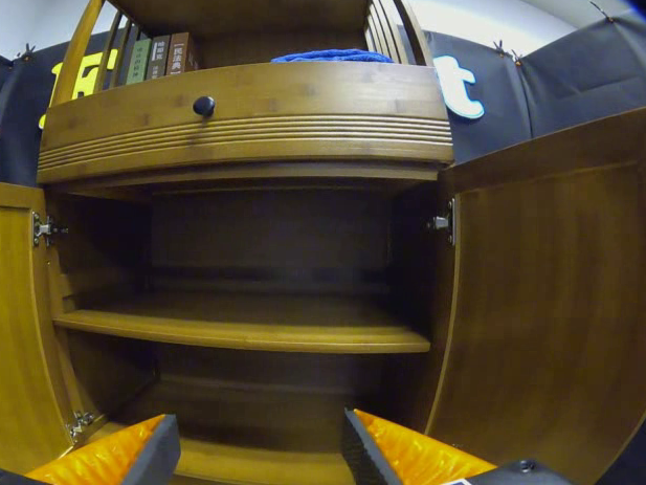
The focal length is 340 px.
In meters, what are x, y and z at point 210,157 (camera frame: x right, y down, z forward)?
(-0.117, -0.106, 0.337)

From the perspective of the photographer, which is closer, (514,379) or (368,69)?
(514,379)

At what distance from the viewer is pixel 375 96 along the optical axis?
34.8 cm

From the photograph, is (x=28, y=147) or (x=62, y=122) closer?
(x=62, y=122)

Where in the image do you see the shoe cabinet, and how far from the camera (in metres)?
(252,127), 0.341 metres

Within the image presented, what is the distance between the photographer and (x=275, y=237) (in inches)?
27.75

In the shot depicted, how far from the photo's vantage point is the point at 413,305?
47.3 centimetres

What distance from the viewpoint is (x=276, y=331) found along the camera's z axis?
1.272ft

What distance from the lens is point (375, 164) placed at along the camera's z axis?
0.354 metres

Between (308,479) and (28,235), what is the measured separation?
572 millimetres

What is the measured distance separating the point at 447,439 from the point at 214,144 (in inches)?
17.45

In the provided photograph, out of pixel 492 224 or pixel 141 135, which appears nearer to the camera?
pixel 492 224

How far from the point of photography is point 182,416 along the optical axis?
53.9 cm

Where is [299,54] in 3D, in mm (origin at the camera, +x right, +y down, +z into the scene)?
(-18, -321, 436)

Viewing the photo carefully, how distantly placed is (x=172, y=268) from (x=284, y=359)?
343 mm

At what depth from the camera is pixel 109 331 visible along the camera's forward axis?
344 millimetres

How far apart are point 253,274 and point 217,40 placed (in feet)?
2.312

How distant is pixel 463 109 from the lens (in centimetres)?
92.8
